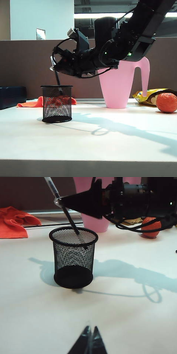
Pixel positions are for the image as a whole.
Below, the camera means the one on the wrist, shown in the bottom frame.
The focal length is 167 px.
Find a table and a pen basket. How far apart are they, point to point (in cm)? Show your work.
Table: at (133, 317), depth ≈ 29.2 cm
Pen basket: at (73, 262), depth ≈ 31.1 cm
Difference in the image plane ≈ 14.5 cm
Depth difference = 31.1 − 29.2 = 1.9 cm
Straight-line distance = √(difference in the image plane² + depth difference²) = √(14.5² + 1.9²) = 14.6 cm
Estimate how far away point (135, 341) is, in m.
0.25
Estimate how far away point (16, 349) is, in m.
0.22
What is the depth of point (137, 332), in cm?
26.7
